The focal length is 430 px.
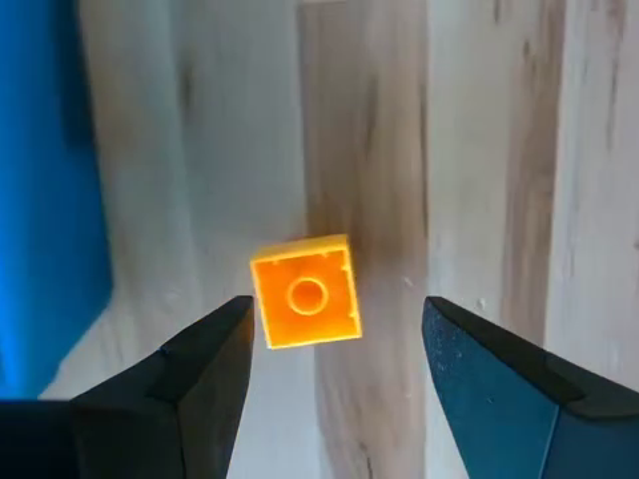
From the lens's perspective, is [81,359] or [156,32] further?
[81,359]

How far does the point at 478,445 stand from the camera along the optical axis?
80 millimetres

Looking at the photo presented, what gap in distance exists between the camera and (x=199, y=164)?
6.30 inches

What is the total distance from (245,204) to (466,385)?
0.10 meters

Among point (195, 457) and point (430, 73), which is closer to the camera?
point (195, 457)

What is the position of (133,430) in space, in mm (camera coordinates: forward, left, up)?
(48, 21, -22)

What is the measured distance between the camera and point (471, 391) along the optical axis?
8.2cm

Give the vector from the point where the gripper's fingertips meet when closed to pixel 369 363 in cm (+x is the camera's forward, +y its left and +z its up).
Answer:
(6.3, -1.3, -3.0)

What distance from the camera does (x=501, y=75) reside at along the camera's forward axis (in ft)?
0.49

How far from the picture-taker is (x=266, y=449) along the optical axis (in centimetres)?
18.3

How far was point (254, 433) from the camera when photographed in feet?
0.59

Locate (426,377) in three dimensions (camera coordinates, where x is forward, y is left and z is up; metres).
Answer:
(0.173, -0.043, -0.055)

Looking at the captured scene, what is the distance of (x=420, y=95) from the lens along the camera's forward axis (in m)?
0.15

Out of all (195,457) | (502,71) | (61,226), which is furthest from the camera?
(502,71)

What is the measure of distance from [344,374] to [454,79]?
4.66 inches

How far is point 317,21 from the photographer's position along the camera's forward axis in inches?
5.85

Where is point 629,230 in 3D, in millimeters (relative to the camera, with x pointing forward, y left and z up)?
(158, -112, 3)

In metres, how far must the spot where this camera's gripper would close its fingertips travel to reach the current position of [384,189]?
0.07

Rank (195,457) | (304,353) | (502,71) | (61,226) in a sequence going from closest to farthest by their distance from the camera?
(195,457), (61,226), (502,71), (304,353)

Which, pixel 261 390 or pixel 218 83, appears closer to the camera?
pixel 218 83

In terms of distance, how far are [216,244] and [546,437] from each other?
13.0 centimetres

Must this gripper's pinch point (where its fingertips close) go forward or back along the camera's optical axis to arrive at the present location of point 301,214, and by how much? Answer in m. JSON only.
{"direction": "forward", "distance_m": 0.053}

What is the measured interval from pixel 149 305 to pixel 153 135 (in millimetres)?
67

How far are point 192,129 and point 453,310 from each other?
0.371 ft

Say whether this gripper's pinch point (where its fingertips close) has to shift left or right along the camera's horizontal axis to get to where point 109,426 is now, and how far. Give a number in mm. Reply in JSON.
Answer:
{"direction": "left", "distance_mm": 28}

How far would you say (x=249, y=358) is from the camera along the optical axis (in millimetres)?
101

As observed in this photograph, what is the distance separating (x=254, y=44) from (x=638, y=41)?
0.13m
